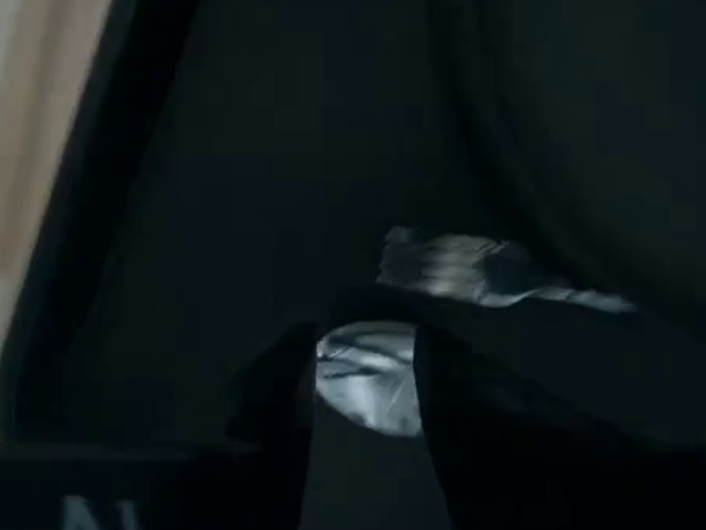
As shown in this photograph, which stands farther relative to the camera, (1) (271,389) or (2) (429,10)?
(2) (429,10)

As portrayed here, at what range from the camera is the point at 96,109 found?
0.584 feet

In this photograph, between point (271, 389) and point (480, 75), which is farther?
point (480, 75)

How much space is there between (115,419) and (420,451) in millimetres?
134

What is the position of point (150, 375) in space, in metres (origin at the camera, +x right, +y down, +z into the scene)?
(-0.088, 0.048, 0.212)

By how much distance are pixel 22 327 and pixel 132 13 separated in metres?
0.130

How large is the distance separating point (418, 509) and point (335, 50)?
18.5 cm

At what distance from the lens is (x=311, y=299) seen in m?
0.198

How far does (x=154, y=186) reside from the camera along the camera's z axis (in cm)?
19.5

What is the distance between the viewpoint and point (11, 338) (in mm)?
198

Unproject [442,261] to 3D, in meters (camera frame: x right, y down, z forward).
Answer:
(0.032, -0.001, 0.186)

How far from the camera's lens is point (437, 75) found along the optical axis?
17.6 cm

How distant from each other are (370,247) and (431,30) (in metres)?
0.079

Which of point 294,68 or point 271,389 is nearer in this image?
point 271,389

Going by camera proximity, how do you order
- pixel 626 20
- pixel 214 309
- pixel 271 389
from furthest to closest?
pixel 214 309
pixel 626 20
pixel 271 389

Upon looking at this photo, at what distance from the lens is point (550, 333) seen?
190 millimetres

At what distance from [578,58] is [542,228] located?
0.056 m

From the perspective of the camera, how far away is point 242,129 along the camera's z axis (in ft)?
0.617

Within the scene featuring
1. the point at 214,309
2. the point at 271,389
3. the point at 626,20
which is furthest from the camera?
the point at 214,309

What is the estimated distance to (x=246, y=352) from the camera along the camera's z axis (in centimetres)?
20.6

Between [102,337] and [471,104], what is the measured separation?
17.5 cm

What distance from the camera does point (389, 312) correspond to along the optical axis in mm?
195

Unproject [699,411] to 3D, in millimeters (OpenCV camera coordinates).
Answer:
(126, 53, 188)
